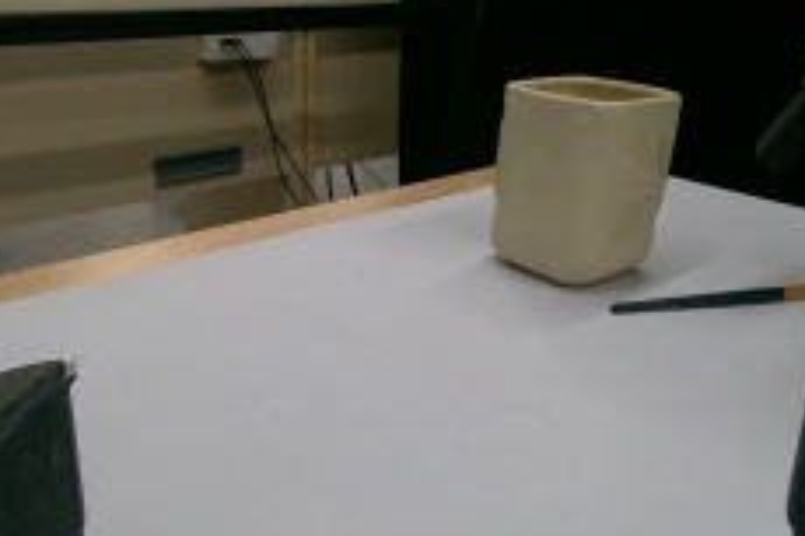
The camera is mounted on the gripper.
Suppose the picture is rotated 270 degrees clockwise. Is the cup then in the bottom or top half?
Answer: top
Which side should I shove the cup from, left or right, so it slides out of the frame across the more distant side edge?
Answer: right
